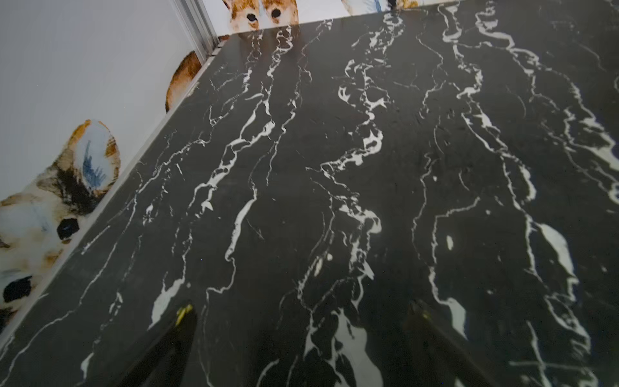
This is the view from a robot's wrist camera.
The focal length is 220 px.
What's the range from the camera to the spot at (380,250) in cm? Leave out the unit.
13.8

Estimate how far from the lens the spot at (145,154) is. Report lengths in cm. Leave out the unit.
23.8

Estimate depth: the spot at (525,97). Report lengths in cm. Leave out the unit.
18.6

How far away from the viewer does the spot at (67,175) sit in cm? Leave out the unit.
23.7

